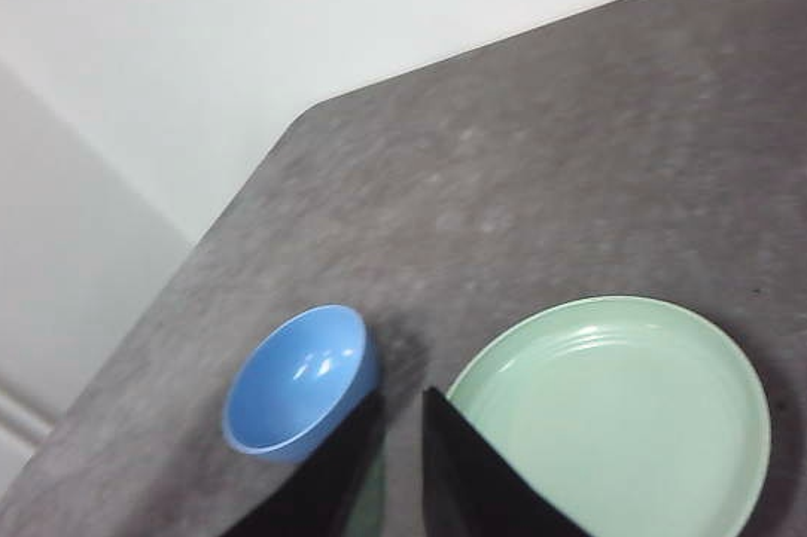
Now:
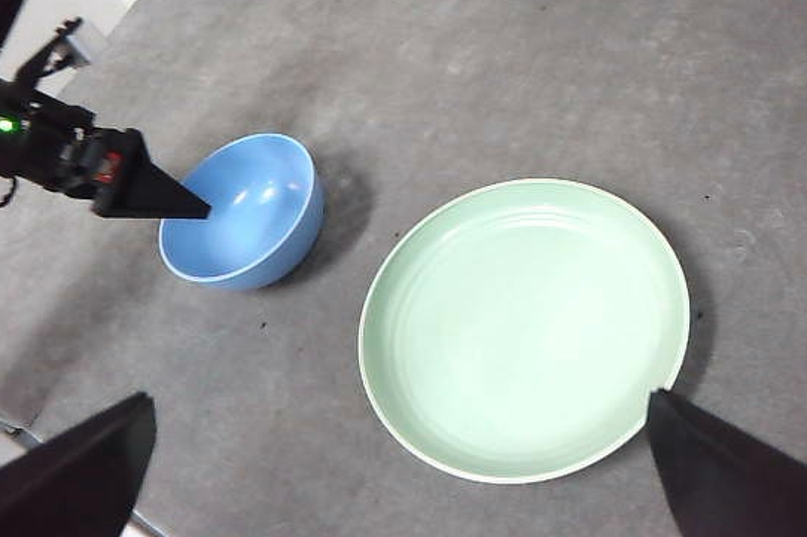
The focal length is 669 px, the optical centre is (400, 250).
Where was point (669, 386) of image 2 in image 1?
[760, 482]
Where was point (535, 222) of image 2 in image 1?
[587, 343]
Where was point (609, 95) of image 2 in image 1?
[638, 220]
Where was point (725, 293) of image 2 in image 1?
[801, 378]
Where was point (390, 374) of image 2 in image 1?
hidden
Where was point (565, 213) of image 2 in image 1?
[615, 329]
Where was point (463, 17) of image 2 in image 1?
[491, 185]
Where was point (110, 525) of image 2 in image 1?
on the gripper
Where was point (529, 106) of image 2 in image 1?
[563, 244]
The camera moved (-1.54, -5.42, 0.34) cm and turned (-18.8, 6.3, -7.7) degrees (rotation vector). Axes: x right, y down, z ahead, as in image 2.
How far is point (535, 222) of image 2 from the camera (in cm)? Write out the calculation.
Match in image 1: (587, 343)
Lens distortion: small
With the camera's turn undone = (587, 343) rotated by (18.8, -6.3, 7.7) degrees = (511, 141)
Disparity in y = 141 - 222 = -81 px
Pixels from centre = 141 - 250 = -109 px
Depth = (focal length · move down - pixels from centre · move ahead) / disparity = (669 · (-5.42) - (-109) · 0.34) / (-81) = (-3625.98 - (-37.06)) / (-81) = -3588.92 / (-81) = 44.3 cm
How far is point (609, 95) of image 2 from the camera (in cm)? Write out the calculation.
Match in image 1: (638, 220)
Lens distortion: small
With the camera's turn undone = (638, 220) rotated by (18.8, -6.3, 7.7) degrees = (587, 23)
Disparity in y = 23 - 95 = -72 px
Pixels from centre = 23 - 250 = -227 px
Depth = (focal length · move down - pixels from centre · move ahead) / disparity = (669 · (-5.42) - (-227) · 0.34) / (-72) = (-3625.98 - (-77.18)) / (-72) = -3548.8 / (-72) = 49.3 cm
